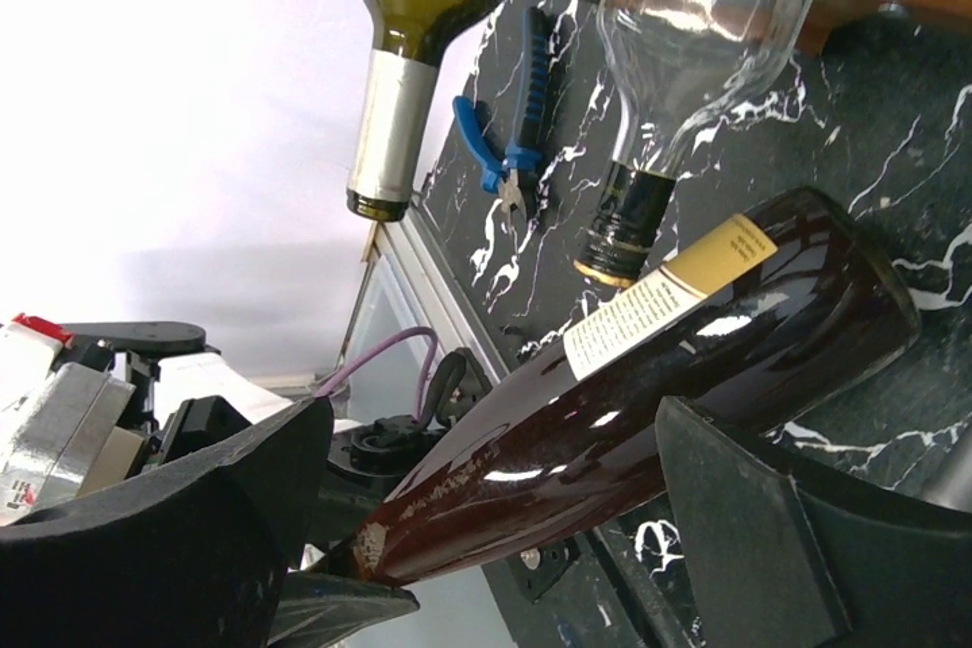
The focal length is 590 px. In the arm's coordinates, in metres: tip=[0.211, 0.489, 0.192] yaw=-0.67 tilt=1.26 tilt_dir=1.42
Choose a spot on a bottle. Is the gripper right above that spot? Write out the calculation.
Bottle: at (683, 351)
Where the gripper would land: (838, 394)
Gap right in the image ~ -0.005 m
Gap up in the image ~ 0.015 m
Image right, in the arm's axes = (cos(yaw), sin(yaw)) = (cos(-0.67), sin(-0.67)) = (0.784, -0.621)
Image up, in the arm's axes = (-sin(yaw), cos(yaw)) = (0.621, 0.784)
Move = gap right * image right + gap up * image up = -0.005 * (0.784, -0.621) + 0.015 * (0.621, 0.784) = (0.005, 0.015) m
New position = tip + move = (0.211, 0.489) + (0.005, 0.015) = (0.216, 0.504) m
Length of the move = sqrt(0.005**2 + 0.015**2) = 0.016 m
Lined up (within 0.02 m)? 0.016 < 0.02, so yes
